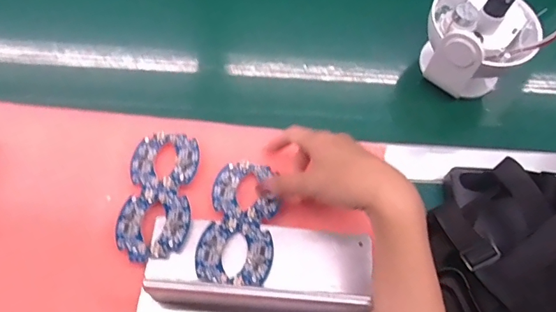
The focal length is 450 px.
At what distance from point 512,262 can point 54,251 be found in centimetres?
40.0

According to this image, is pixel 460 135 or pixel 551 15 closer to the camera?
pixel 551 15

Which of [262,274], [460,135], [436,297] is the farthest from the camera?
[460,135]

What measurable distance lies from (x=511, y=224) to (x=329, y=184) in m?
0.198

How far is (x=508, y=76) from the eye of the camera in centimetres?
114.4

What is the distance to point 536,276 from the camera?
1.238 feet

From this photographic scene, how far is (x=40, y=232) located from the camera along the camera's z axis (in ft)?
1.335

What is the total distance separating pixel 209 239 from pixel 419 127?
103.1 centimetres

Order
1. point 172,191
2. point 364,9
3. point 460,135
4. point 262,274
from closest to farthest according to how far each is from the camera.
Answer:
point 262,274, point 172,191, point 364,9, point 460,135

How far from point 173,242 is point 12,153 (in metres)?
0.192

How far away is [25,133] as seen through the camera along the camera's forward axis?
45.5 cm

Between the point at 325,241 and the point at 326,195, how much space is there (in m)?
0.076

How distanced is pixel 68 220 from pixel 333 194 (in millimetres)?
245

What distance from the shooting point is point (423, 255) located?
0.327m

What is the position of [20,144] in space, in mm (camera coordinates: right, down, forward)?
(-258, -11, 448)

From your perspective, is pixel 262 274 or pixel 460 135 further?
pixel 460 135

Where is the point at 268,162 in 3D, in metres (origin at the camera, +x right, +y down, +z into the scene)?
(-0.009, 0.007, 0.454)

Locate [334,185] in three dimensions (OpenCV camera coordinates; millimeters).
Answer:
(45, 24, 357)

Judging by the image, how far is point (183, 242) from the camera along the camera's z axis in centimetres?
40.7

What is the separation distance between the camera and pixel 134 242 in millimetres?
398

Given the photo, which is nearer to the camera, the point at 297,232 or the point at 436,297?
the point at 436,297

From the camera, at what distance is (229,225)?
16.14 inches

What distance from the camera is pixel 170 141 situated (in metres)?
0.454
